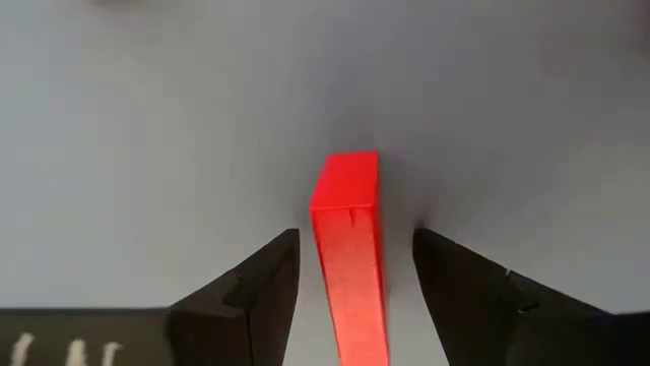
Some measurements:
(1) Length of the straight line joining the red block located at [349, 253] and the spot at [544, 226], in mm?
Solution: 64 millimeters
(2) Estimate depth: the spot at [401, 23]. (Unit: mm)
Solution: 81 millimeters
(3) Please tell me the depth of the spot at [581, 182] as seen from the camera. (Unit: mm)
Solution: 93 millimeters
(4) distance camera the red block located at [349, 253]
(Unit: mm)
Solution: 83 millimeters
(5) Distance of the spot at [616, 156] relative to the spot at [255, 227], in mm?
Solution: 112 millimeters
